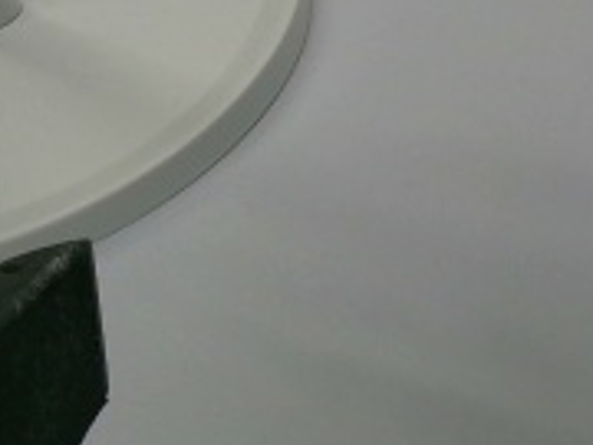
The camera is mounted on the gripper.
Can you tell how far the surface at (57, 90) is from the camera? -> approx. 0.219 metres
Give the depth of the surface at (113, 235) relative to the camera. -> approx. 0.189 metres
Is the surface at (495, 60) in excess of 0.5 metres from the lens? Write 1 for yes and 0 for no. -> 0
